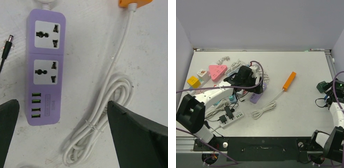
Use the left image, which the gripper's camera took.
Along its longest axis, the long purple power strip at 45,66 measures sixteen centimetres.
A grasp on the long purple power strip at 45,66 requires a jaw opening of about five centimetres.
